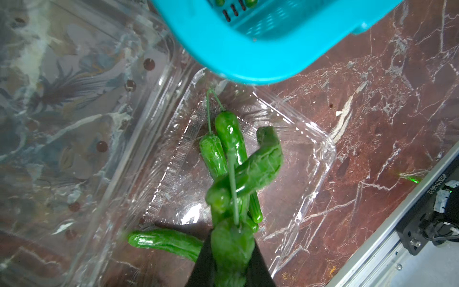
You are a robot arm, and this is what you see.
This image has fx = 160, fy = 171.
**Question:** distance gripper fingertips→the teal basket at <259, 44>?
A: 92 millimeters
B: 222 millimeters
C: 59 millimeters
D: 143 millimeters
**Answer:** A: 92 millimeters

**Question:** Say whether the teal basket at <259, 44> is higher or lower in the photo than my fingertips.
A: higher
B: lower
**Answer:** A: higher

